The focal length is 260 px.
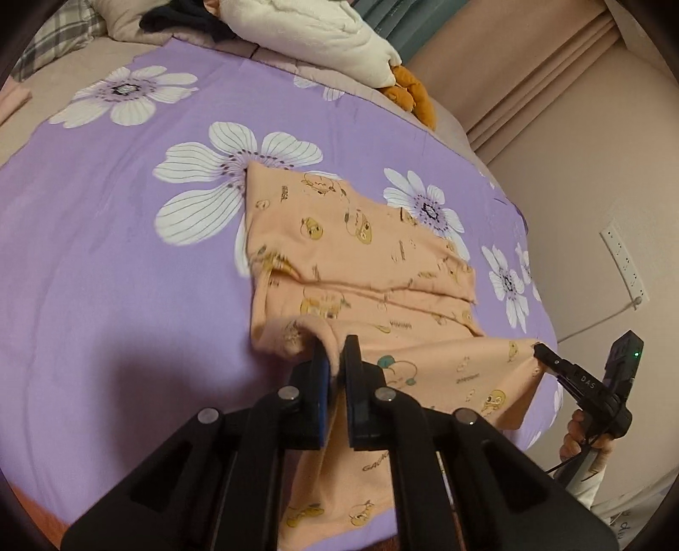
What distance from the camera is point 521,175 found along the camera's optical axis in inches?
49.66

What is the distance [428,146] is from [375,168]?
261mm

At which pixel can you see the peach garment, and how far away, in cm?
(361, 271), 27.3 cm

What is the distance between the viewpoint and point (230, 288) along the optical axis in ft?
0.615

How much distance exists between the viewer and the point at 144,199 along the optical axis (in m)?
0.175

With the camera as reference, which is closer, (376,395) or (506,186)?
(376,395)

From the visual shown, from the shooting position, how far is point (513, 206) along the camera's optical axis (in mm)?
815

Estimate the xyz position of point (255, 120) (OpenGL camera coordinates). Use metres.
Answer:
(-0.128, 0.237, -0.327)

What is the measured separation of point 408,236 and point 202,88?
419mm

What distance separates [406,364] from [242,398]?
0.108 m

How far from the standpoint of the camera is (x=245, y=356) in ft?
0.551

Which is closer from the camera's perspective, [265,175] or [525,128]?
[265,175]

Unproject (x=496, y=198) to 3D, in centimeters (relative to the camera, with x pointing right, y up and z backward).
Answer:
(51.7, 26.0, -72.6)

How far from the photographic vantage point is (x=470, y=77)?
99.1 cm

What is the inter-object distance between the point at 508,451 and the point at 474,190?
76.8 centimetres

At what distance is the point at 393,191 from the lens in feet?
1.435

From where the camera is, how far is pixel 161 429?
10.9 centimetres

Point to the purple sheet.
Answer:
(106, 276)

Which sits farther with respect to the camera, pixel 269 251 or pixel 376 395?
pixel 269 251
